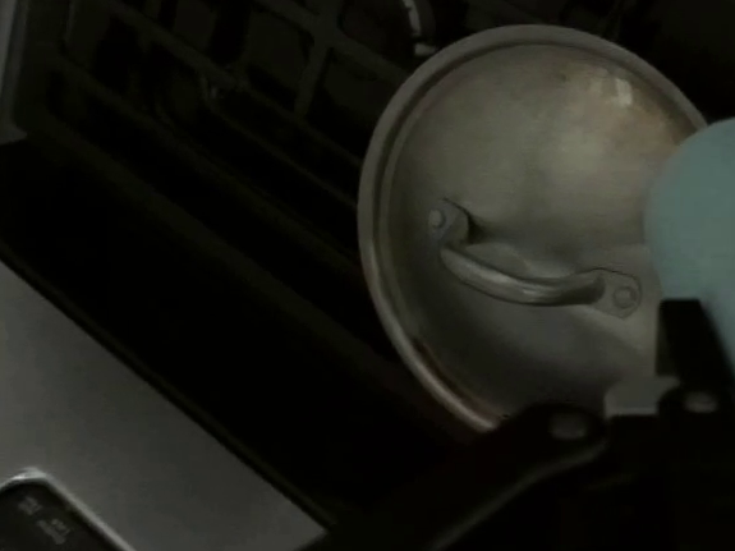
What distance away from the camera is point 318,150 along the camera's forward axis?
517mm

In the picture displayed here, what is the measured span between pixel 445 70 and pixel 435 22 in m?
0.046

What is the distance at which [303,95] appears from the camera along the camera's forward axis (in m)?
0.502

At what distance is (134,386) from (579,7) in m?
0.293

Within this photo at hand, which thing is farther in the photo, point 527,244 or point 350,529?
point 527,244

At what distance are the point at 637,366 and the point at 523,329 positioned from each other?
5.9 centimetres

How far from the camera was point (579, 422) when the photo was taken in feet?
0.388

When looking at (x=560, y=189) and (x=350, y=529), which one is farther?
(x=560, y=189)

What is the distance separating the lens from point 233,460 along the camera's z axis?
479 mm

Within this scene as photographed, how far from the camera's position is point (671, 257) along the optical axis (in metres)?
0.185

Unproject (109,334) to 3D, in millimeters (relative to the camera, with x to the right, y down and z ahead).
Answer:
(-142, 33, 568)

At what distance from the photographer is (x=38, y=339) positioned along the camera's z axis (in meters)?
0.521

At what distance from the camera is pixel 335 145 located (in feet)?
1.666

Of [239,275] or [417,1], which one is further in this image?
[239,275]

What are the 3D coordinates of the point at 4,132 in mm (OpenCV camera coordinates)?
(-243, -99, 699)

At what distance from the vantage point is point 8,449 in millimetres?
461

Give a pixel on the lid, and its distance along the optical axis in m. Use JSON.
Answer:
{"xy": [511, 203], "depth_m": 0.417}

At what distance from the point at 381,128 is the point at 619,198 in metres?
0.126
